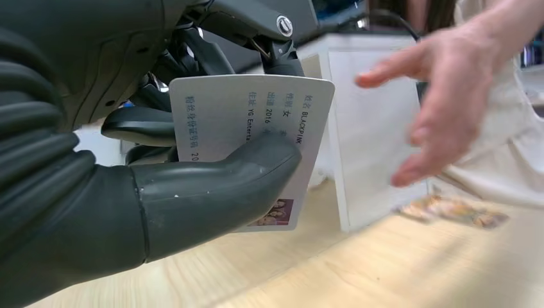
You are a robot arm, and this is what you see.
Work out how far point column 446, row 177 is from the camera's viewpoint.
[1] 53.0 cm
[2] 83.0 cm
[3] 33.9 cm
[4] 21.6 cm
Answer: [1]
